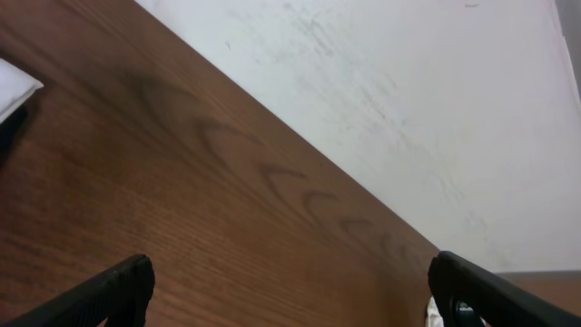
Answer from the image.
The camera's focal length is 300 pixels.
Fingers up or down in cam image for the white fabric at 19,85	Up
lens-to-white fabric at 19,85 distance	20.2 centimeters
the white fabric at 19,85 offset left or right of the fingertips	18.9 centimeters to the left
